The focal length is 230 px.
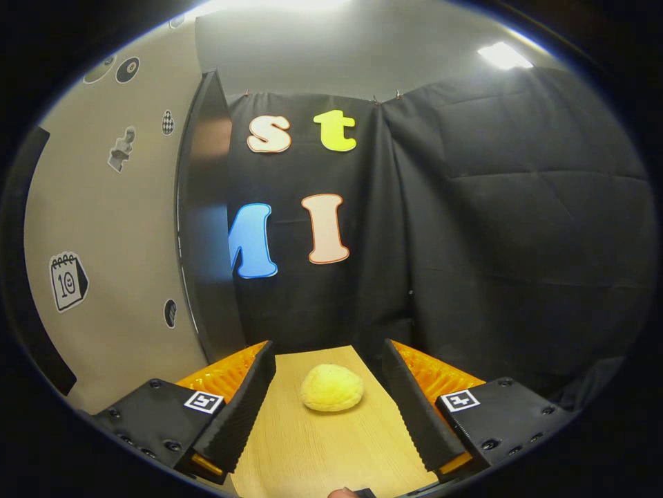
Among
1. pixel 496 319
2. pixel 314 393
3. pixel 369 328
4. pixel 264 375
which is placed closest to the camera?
pixel 264 375

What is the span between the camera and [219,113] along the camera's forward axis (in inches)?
16.32

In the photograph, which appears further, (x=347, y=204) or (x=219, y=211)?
(x=347, y=204)

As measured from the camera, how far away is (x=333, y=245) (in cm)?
85.7

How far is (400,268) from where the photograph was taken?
882mm

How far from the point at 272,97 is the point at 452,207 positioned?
1.038 metres

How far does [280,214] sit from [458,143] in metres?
0.798

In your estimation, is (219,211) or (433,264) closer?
(219,211)

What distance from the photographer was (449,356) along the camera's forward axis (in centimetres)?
73.9

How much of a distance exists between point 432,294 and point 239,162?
0.986m

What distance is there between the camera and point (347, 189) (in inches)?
34.73

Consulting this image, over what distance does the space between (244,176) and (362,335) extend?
89.3 centimetres

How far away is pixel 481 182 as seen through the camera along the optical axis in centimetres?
66.0

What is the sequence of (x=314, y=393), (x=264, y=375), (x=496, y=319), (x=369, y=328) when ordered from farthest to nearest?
(x=369, y=328), (x=496, y=319), (x=314, y=393), (x=264, y=375)

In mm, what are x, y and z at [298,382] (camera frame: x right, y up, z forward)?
(-101, -460, 554)

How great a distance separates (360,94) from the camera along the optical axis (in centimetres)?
96.9

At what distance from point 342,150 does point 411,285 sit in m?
0.730

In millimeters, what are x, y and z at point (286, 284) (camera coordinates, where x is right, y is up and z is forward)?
(-167, -151, 806)

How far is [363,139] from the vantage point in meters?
0.921

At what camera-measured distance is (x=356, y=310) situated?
0.897 meters

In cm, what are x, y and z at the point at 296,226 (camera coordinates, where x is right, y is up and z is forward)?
(-13.1, 9.6, 82.3)

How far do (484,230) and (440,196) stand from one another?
0.793 feet

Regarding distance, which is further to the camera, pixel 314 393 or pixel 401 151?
pixel 401 151
